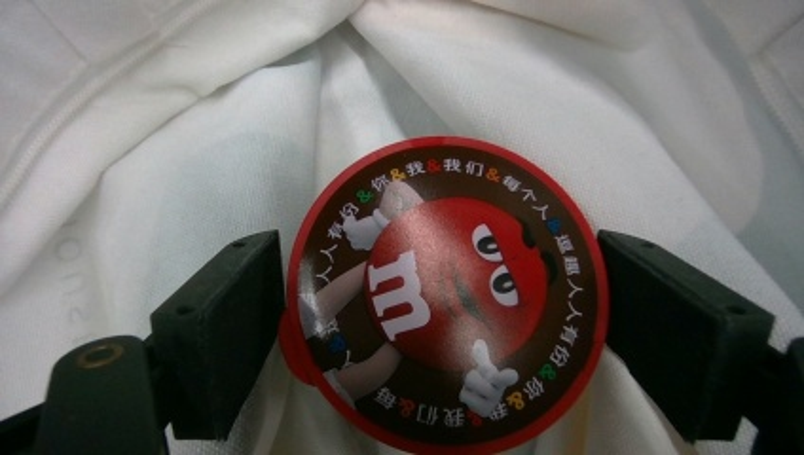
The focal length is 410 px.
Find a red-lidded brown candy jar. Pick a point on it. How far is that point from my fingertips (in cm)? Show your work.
Where the fingertips would meet: at (433, 251), depth ~ 11.2 cm
Red-lidded brown candy jar: at (446, 292), depth ~ 7.8 cm
Ahead = object depth - fingertip depth = 7.8 - 11.2 = -3.4 cm
Right of the fingertips ~ 0.0 cm
Down from the fingertips ~ 0.6 cm
Straight-line distance = sqrt(ahead**2 + right**2 + down**2) = sqrt((-3.4)**2 + 0.0**2 + 0.6**2) = 3.5 cm
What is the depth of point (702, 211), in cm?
10.1
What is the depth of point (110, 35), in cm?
12.5
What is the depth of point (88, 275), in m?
0.14
